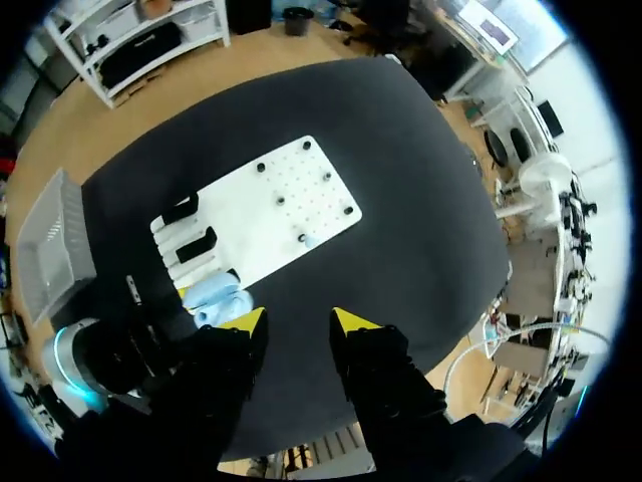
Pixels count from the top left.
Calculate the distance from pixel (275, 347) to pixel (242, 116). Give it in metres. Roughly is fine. 0.38 metres.
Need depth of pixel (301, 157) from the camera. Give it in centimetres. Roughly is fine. 31 centimetres.
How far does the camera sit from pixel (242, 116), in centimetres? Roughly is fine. 32 centimetres.
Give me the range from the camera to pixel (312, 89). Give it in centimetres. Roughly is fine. 34 centimetres.
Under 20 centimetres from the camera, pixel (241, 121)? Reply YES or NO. NO.
